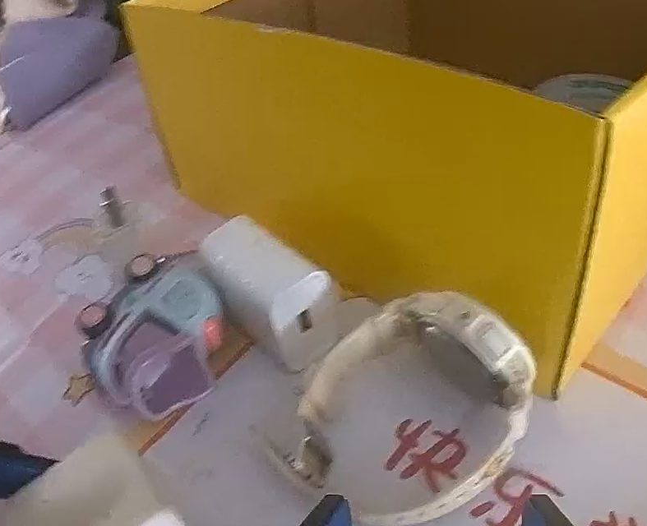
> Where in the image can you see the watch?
(411, 408)
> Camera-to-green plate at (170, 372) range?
No green plate visible
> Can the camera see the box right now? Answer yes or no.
Yes
